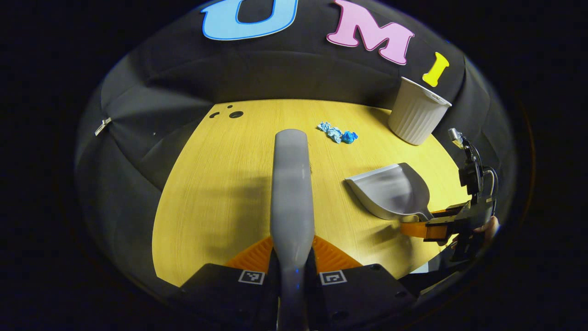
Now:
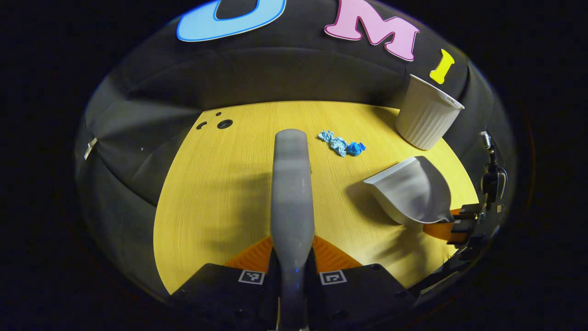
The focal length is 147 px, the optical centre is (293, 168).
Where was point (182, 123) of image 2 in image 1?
[195, 113]
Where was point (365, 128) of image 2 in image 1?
[361, 124]
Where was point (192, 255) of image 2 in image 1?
[194, 222]
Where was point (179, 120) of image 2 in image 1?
[193, 110]
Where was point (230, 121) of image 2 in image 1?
[241, 112]
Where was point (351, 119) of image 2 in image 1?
[347, 116]
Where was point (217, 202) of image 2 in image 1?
[226, 174]
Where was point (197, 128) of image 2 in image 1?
[210, 116]
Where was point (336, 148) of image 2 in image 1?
[332, 135]
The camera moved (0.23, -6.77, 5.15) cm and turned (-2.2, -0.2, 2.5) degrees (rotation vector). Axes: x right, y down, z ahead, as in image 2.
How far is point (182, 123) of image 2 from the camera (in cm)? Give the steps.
In image 1: (195, 113)
Lens distortion: too large to triangulate
Estimated depth: about 44.0 cm
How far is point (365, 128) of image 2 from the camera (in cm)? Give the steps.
In image 1: (361, 124)
Lens distortion: too large to triangulate
Estimated depth: about 43.2 cm
